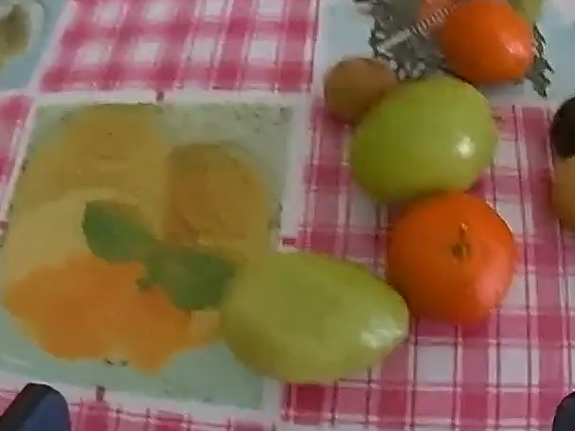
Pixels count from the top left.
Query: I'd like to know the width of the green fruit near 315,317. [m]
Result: 0.036 metres
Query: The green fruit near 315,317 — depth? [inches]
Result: 6.1 inches
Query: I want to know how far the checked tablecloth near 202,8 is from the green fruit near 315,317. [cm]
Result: 16.2 centimetres
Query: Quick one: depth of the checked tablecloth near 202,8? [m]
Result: 0.250 metres
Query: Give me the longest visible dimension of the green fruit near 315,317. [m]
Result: 0.053 metres
